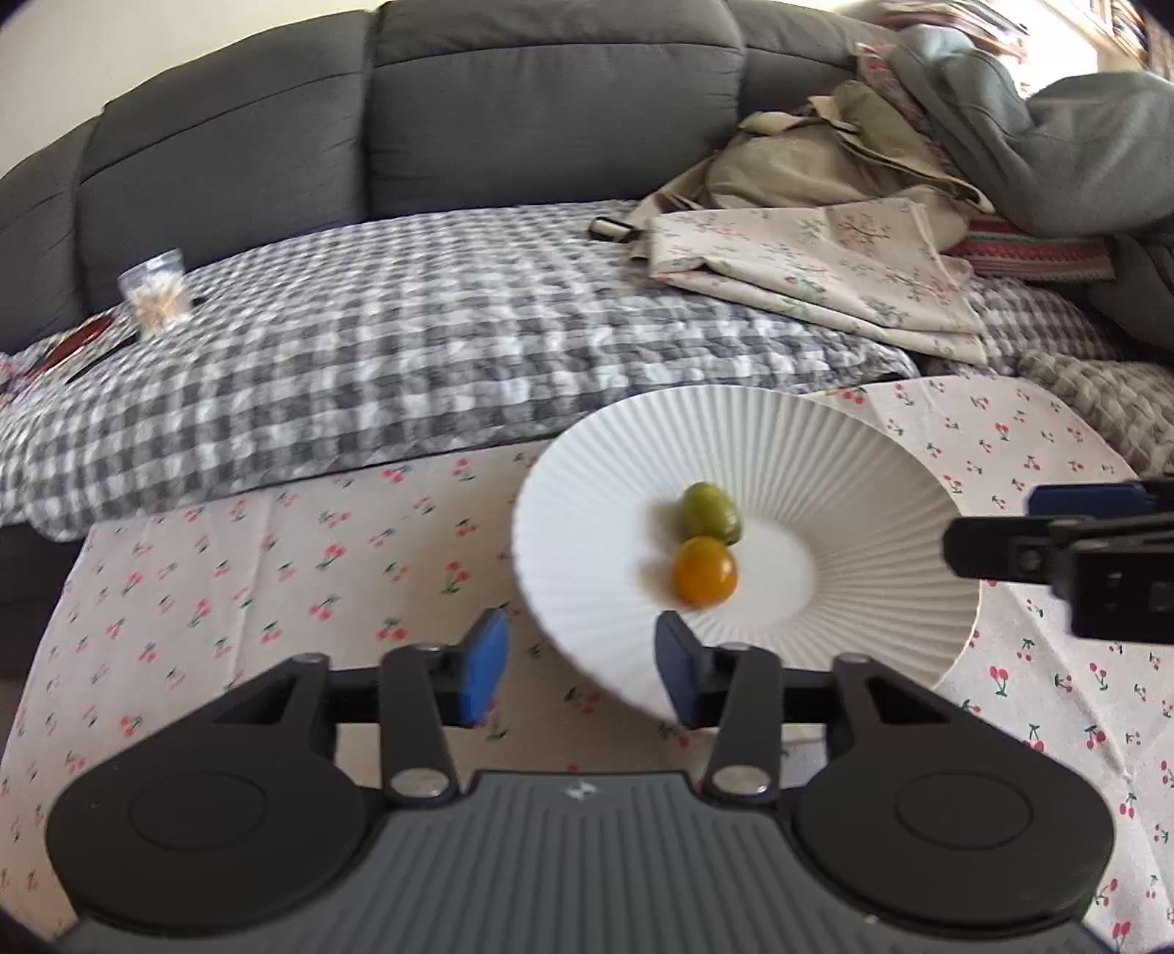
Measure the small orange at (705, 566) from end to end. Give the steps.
Actual span ≈ 3.1 cm
Edges: (705, 536), (705, 606)
Span in the image = 606 - 536 = 70 px
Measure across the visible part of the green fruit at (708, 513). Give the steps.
Actual span ≈ 2.8 cm
Edges: (681, 513), (738, 513)
Span in the image = 738 - 681 = 57 px
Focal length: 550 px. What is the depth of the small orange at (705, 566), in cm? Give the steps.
Distance = focal length * actual span / span in the image = 550 * 3.1 / 70 = 24.4 cm
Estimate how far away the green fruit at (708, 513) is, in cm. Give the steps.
Distance = focal length * actual span / span in the image = 550 * 2.8 / 57 = 27.0 cm
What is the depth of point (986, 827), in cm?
4.1
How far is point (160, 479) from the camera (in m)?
0.303
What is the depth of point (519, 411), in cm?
33.4
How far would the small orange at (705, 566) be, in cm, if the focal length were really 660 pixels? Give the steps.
Distance = focal length * actual span / span in the image = 660 * 3.1 / 70 = 29.2 cm
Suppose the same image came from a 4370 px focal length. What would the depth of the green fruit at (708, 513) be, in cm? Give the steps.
Distance = focal length * actual span / span in the image = 4370 * 2.8 / 57 = 214.7 cm
